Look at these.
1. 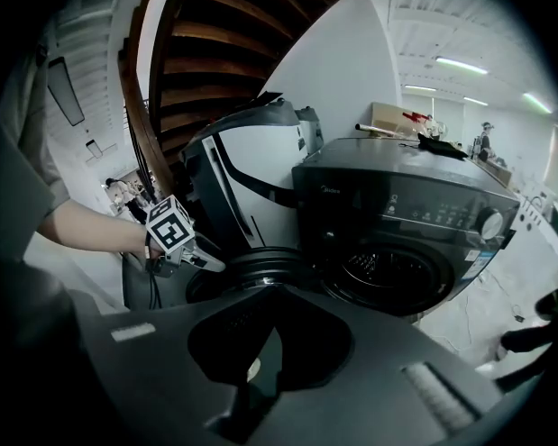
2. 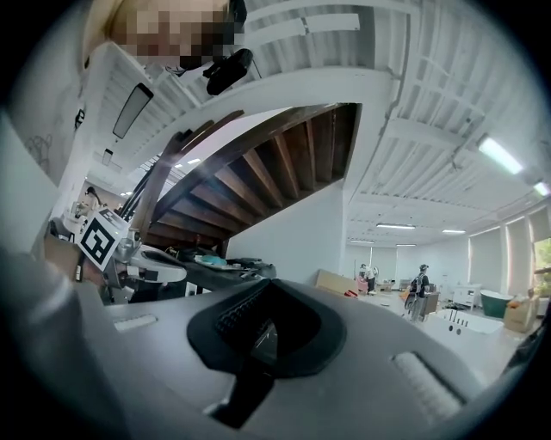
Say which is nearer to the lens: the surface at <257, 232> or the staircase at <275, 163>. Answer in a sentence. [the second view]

Comparing how far the surface at <257, 232> and the staircase at <275, 163> are from the camera, the nearer is the staircase at <275, 163>.

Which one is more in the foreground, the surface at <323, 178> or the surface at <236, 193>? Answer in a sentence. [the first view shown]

Looking at the surface at <323, 178> and the surface at <236, 193>, the camera sits closer to the surface at <323, 178>.

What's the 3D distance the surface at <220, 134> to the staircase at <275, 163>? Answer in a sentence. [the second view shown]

The vector from the surface at <220, 134> to the staircase at <275, 163> has a length of 570 mm.

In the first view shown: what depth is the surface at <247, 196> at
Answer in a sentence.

The camera's distance to the surface at <247, 196> comes out to 622 mm.

